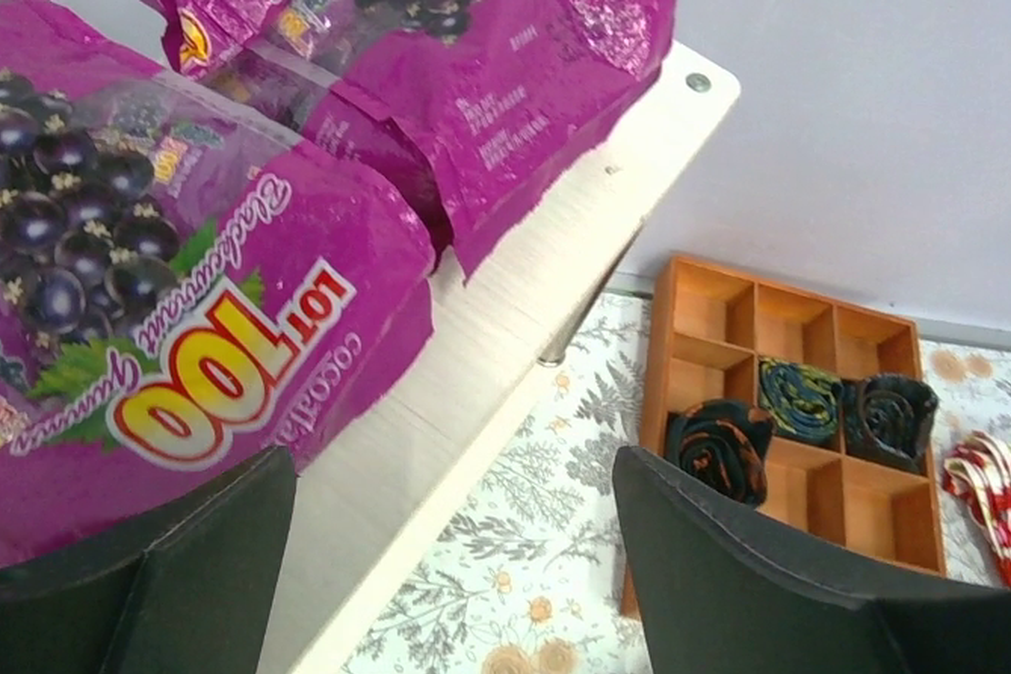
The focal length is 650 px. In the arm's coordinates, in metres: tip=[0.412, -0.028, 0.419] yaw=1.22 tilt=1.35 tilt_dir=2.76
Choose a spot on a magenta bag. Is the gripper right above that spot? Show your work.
Magenta bag: at (127, 287)
Where the gripper would land: (382, 629)
Offset right in the picture ~ -0.081 m
Offset up in the picture ~ 0.038 m
Picture right, in the arm's axes = (cos(yaw), sin(yaw)) = (cos(1.22), sin(1.22)) = (0.344, 0.939)
Picture up, in the arm's axes = (-sin(yaw), cos(yaw)) = (-0.939, 0.344)
Move = offset right * picture right + offset up * picture up = -0.081 * (0.344, 0.939) + 0.038 * (-0.939, 0.344) = (-0.064, -0.063) m
New position = tip + move = (0.412, -0.028) + (-0.064, -0.063) = (0.348, -0.091) m
Length of the move = sqrt((-0.064)**2 + (-0.063)**2) = 0.090 m
Lined up (within 0.02 m)? 0.090 >= 0.02, so no
